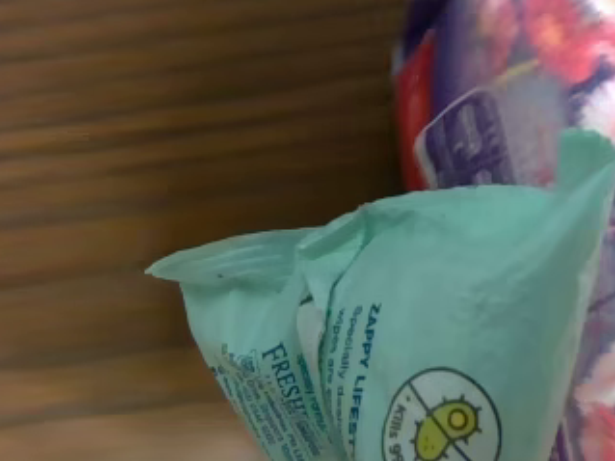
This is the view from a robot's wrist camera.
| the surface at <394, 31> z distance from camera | 5.8 inches |
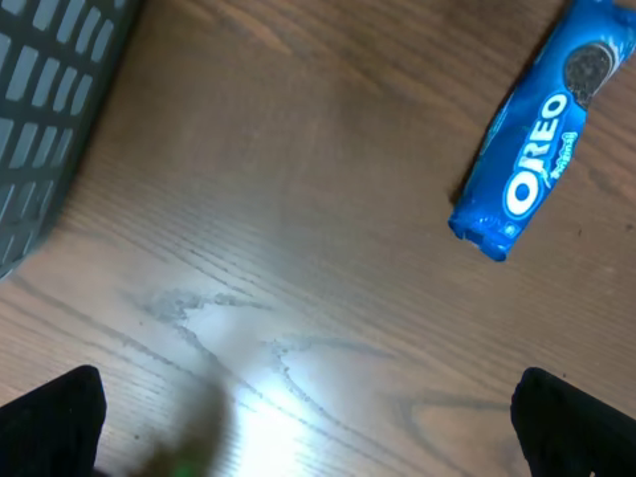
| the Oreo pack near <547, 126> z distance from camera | 11.6 inches |
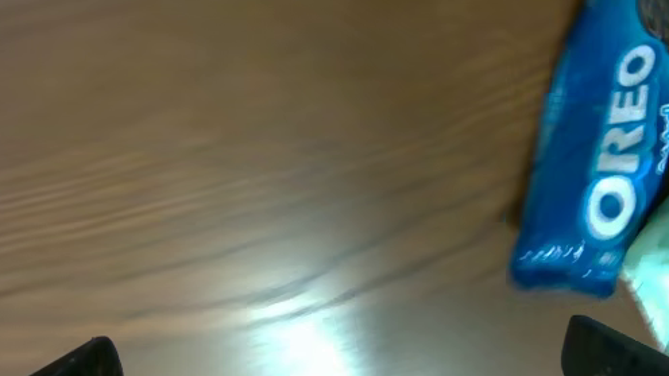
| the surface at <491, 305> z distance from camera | 9.7 inches |
